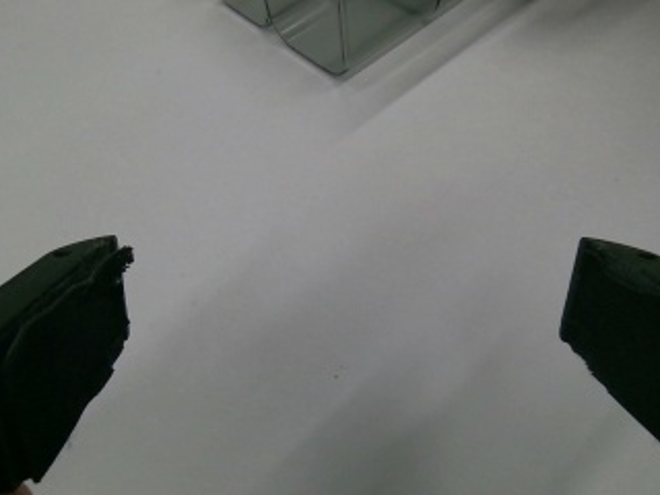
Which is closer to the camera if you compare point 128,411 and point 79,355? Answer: point 79,355
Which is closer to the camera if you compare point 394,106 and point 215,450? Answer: point 215,450
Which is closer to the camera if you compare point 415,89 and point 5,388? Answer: point 5,388
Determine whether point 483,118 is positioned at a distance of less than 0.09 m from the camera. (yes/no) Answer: no
